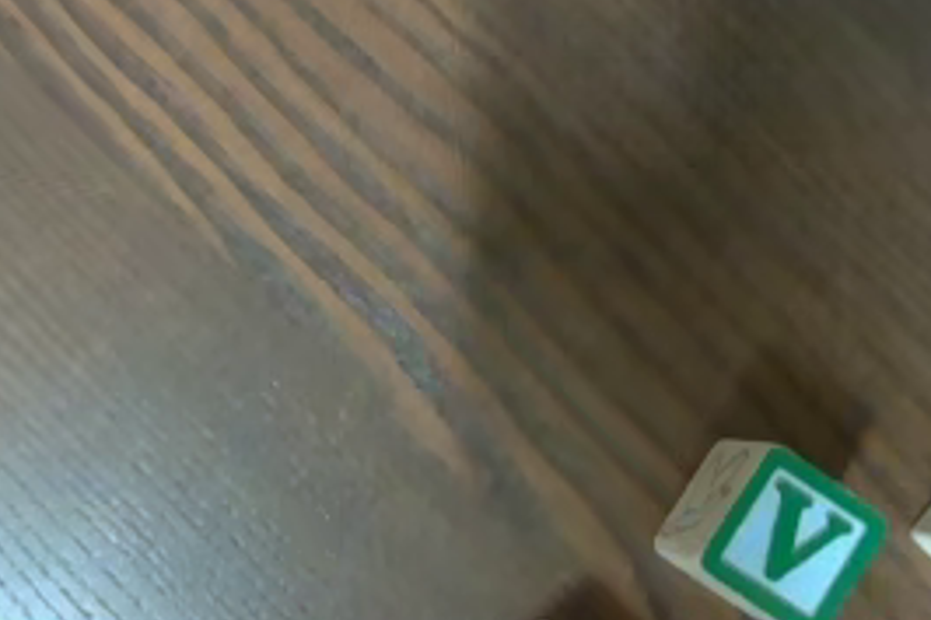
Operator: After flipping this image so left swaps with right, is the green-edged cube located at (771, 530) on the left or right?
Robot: Left.
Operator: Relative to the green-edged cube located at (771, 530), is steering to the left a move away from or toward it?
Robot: Away from.
